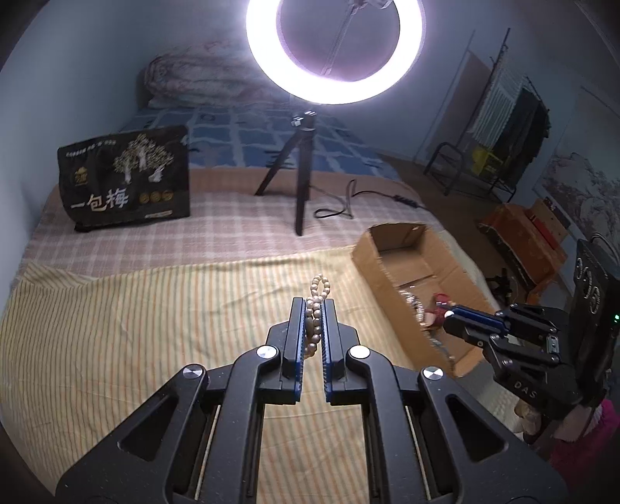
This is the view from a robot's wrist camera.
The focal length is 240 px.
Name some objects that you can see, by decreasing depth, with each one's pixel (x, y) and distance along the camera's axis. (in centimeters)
metal clothes rack: [453, 154]; 188.6 cm
brown cardboard box: [389, 257]; 41.7 cm
black tripod: [303, 137]; 34.4 cm

